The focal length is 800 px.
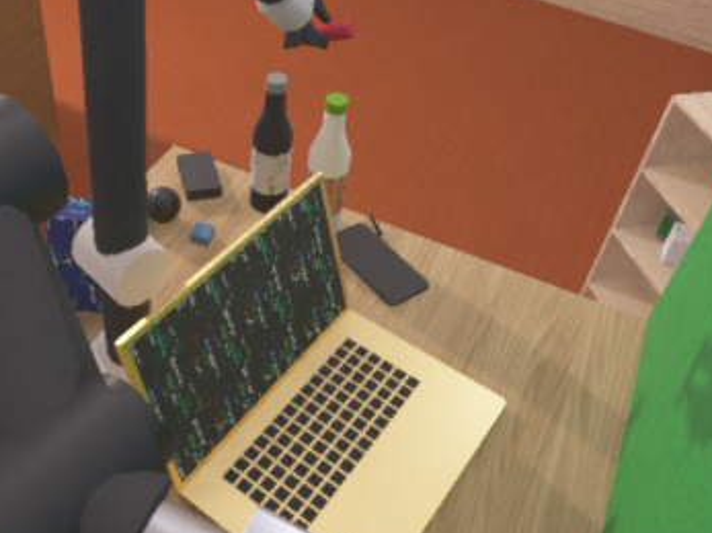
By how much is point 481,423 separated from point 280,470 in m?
0.257

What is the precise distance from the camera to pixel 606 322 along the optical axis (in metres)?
1.187

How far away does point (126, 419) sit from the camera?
20.74 inches

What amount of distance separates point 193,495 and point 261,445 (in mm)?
99

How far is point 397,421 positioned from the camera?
1007mm

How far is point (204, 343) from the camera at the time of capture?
0.879 m

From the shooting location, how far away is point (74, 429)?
509mm

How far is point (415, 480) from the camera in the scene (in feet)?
3.132

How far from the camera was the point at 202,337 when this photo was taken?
0.874 metres

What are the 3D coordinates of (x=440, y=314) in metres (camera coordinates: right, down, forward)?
(0.114, 0.067, 1.155)

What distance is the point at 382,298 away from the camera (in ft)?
3.785

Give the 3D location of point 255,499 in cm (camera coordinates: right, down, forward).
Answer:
(-11.3, 25.9, 90.6)

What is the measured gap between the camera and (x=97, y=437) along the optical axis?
1.682 ft

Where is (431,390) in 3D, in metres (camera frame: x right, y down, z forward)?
(0.092, 0.155, 1.047)
